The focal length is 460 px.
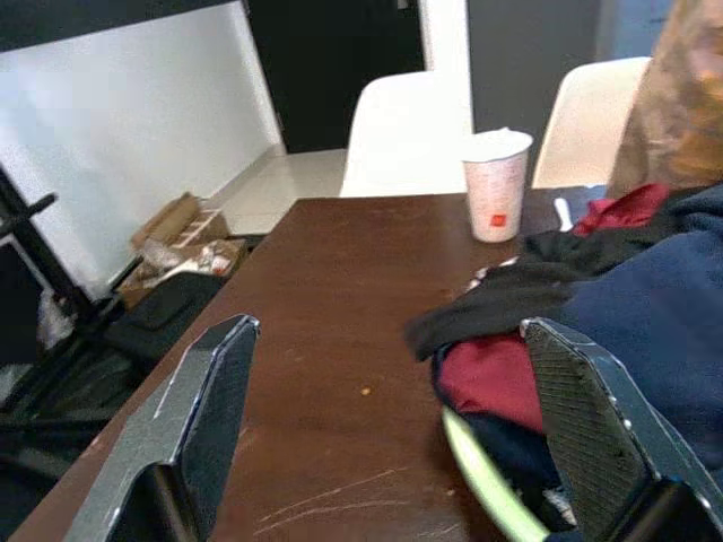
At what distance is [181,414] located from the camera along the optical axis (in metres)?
0.074

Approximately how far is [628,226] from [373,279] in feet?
1.012

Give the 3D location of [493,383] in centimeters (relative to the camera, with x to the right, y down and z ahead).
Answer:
(7.0, 6.2, 24.8)

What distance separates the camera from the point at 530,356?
0.111 m

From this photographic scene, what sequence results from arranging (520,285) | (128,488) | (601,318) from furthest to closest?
(520,285) > (601,318) > (128,488)

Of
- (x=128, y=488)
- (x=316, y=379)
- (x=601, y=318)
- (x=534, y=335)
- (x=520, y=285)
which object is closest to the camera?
(x=128, y=488)

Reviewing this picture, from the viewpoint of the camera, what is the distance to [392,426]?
1.280 ft

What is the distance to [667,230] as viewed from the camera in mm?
308

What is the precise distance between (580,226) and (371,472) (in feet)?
0.864

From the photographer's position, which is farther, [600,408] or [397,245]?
[397,245]

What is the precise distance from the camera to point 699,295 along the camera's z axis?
0.615 feet

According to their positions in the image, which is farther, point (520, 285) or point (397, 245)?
point (397, 245)

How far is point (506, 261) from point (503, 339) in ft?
1.033

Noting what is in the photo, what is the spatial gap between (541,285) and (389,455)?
0.592 ft

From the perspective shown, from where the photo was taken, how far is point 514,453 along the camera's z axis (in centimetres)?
23.5

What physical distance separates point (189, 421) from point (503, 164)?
1.682 ft

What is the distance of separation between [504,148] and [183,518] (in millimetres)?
538

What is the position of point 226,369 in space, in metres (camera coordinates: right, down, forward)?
(-0.026, 0.020, 0.089)

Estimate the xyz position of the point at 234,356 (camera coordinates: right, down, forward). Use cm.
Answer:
(-2.6, 1.8, 9.4)

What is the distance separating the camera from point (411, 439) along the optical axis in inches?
14.74

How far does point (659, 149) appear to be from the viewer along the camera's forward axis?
1.219 feet

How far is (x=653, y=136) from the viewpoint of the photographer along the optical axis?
37.7 cm

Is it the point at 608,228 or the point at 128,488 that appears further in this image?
the point at 608,228
